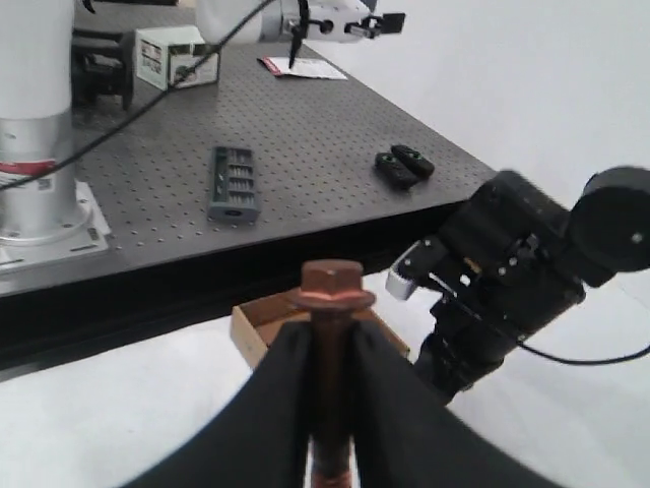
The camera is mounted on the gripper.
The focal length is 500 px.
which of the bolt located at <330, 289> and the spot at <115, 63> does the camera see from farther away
I think the spot at <115, 63>.
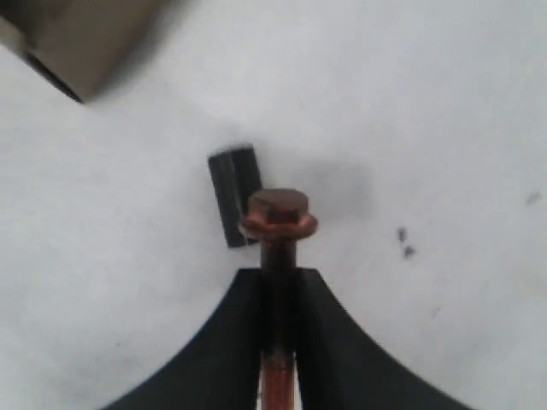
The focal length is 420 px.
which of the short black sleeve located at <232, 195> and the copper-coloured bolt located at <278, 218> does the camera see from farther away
I think the short black sleeve.
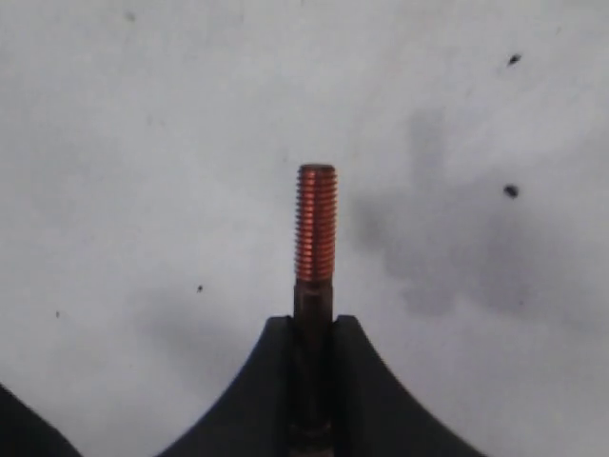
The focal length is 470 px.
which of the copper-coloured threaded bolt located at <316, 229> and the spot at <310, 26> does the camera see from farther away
I think the spot at <310, 26>.
